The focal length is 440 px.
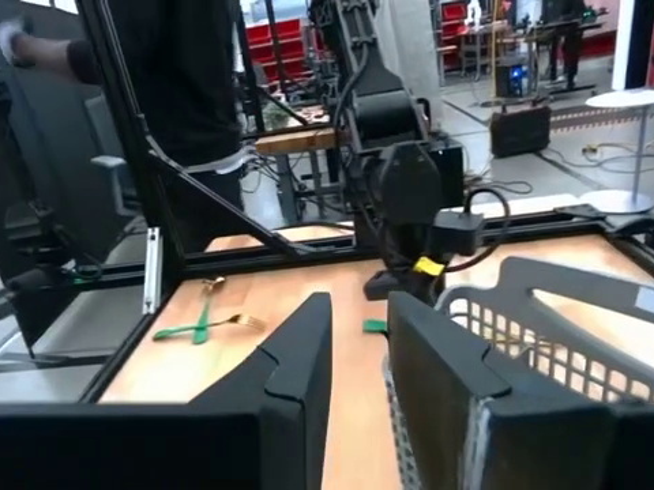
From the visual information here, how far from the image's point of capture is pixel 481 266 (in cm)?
68.8

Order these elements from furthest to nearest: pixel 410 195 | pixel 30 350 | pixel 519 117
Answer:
pixel 519 117
pixel 30 350
pixel 410 195

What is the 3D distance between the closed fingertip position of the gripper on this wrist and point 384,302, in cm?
54.8

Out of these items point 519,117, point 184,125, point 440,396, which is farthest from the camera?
point 519,117

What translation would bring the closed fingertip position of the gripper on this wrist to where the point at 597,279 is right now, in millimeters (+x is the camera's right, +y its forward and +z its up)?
(144, 139, -1)

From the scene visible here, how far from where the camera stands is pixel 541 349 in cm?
30.4

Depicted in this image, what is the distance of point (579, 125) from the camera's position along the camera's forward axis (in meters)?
4.55

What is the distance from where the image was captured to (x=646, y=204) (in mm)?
2714

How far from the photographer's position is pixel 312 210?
9.525ft

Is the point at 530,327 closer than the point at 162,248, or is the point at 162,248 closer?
the point at 530,327

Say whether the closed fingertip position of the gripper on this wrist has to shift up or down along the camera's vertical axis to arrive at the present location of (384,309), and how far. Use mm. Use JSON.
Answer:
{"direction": "down", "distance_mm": 74}

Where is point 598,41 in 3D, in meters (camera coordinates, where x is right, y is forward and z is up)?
(3.180, 5.141, 2.382)

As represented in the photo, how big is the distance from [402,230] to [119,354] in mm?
436

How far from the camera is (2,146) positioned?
0.68 metres

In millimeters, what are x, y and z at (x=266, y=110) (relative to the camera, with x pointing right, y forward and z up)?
(-361, 2607, 800)

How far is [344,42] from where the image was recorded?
556 mm

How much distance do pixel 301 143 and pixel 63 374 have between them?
5.480 ft

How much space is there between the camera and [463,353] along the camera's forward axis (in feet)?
0.24

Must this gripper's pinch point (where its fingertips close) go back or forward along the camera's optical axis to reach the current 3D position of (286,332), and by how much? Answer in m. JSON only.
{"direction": "back", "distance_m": 0.029}

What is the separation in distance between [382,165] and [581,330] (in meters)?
0.26

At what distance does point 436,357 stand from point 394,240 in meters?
0.42

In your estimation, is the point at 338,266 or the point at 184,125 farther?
the point at 184,125

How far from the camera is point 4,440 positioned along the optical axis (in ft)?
0.11

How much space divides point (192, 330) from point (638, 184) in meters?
3.39

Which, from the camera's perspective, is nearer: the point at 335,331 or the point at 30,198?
the point at 335,331

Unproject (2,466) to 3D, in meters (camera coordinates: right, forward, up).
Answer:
(-0.026, 0.034, -0.017)

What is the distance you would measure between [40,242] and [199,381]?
1.476 feet
